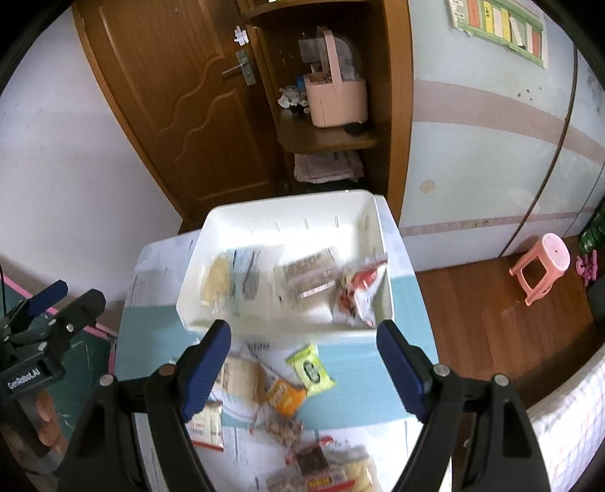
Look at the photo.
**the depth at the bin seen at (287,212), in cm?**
42.8

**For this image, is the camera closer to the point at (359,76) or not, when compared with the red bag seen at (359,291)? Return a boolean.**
False

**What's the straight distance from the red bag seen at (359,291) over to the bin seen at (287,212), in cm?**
21.8

